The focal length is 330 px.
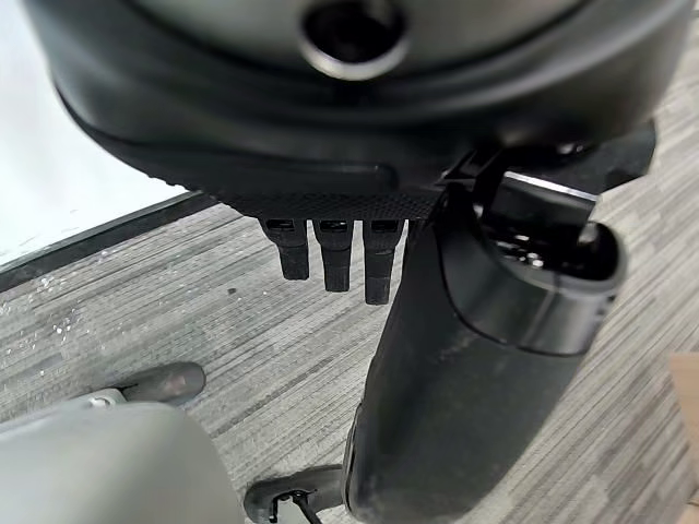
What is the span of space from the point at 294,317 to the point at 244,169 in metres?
0.535

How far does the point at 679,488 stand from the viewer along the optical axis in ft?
2.433

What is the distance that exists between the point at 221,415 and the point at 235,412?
21mm

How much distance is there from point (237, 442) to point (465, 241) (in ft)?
1.896

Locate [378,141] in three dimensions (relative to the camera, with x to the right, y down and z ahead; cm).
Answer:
(0.2, -2.1, 5.2)

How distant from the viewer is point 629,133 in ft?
0.163

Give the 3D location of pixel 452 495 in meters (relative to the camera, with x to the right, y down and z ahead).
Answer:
(0.019, 0.048, 0.073)

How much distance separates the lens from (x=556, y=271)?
0.053 metres

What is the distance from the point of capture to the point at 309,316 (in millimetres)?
583

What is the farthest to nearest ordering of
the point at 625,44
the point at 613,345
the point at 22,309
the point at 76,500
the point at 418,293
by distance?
the point at 613,345 > the point at 22,309 > the point at 76,500 > the point at 418,293 > the point at 625,44

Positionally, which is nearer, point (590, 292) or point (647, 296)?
point (590, 292)

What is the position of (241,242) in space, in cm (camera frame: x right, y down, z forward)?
(-21.1, -5.5, 56.6)

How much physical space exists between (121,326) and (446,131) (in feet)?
1.952

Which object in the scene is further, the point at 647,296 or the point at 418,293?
the point at 647,296

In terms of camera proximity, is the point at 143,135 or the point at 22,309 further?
the point at 22,309

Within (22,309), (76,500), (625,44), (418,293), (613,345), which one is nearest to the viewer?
(625,44)

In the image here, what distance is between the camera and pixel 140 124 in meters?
0.052

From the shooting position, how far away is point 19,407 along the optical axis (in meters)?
0.444

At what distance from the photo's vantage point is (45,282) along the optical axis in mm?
473

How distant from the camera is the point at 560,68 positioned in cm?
4.2

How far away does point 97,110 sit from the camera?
0.051 meters

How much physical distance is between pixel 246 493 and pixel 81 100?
1.976 ft

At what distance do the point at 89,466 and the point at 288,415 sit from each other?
41.6 centimetres
